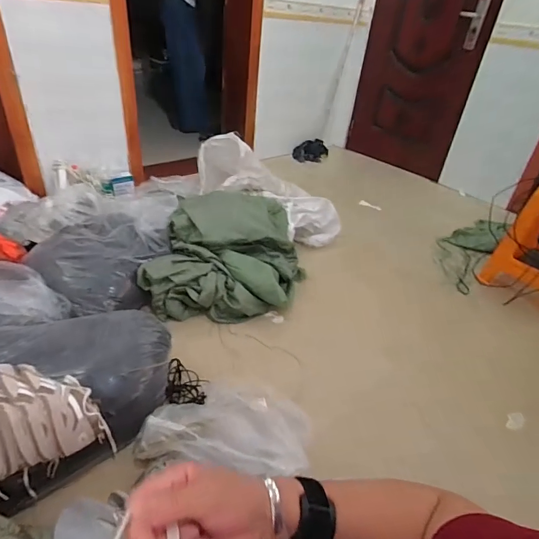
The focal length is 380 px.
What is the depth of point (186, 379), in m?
1.095
